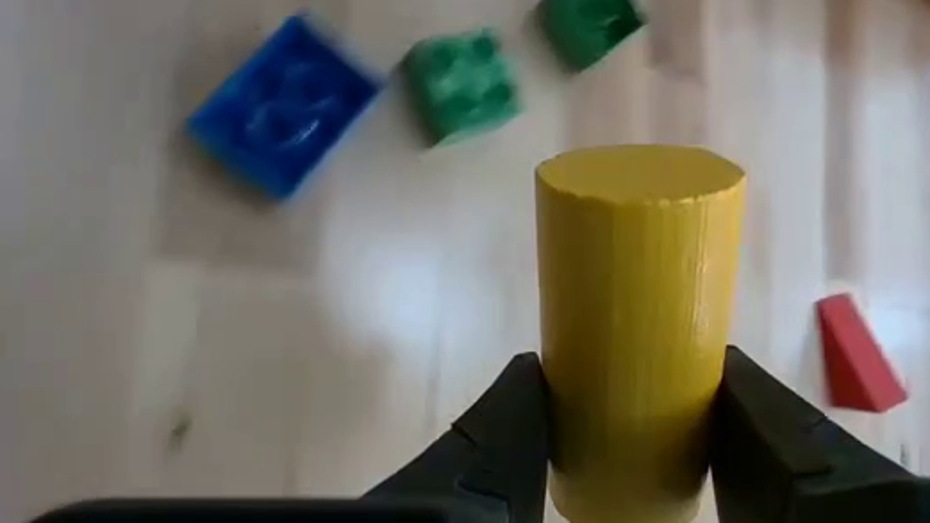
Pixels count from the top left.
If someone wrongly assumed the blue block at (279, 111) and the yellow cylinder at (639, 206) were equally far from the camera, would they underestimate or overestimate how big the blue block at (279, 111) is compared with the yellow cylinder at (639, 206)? underestimate
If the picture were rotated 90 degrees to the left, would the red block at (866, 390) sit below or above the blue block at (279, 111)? above
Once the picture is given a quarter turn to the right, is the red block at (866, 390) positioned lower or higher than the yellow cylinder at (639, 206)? lower
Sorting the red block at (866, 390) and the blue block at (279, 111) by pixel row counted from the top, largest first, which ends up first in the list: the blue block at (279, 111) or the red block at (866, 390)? the red block
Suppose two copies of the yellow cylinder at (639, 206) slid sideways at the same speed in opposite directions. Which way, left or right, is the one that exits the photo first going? right
